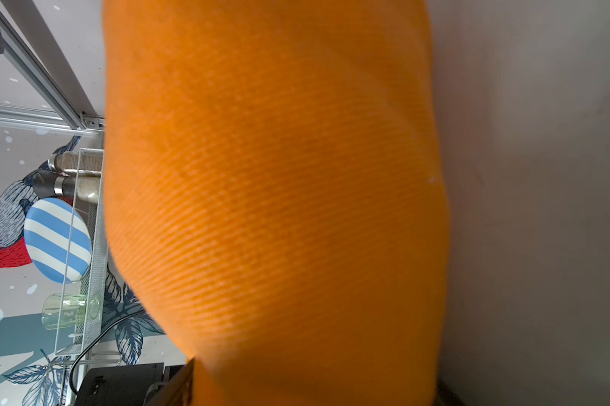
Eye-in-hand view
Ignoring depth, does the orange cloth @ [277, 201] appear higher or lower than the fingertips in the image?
Higher.
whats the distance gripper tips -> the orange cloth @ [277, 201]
6.9 cm.
